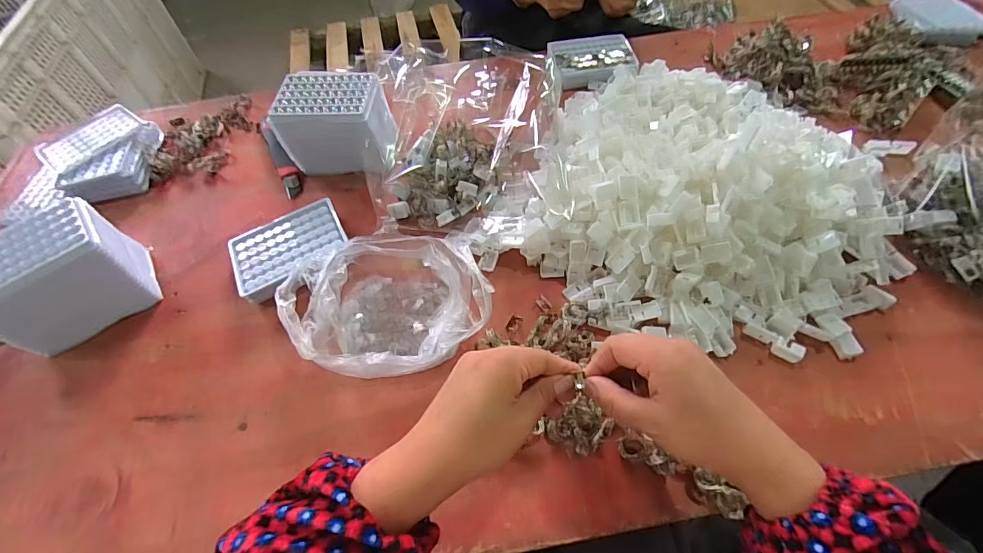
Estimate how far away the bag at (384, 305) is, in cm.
46.1
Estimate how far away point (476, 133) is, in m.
0.487
